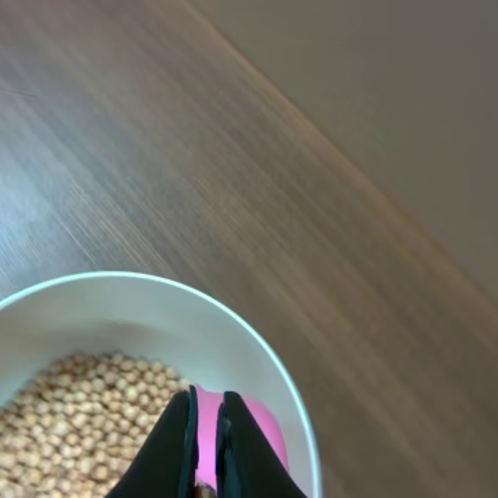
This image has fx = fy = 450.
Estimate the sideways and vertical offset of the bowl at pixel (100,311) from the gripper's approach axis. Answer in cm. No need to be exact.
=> The sideways and vertical offset from the gripper's axis to the bowl at pixel (100,311) is 6 centimeters to the left and 5 centimeters down.
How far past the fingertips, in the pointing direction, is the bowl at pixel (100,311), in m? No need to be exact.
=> I'd say 0.12 meters.
